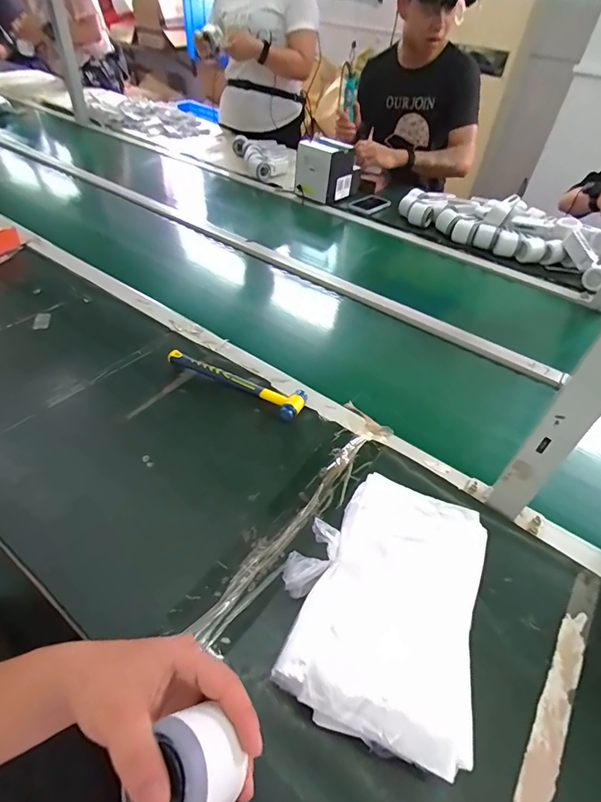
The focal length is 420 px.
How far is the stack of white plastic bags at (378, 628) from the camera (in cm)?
43.7
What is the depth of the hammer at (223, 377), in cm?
68.2
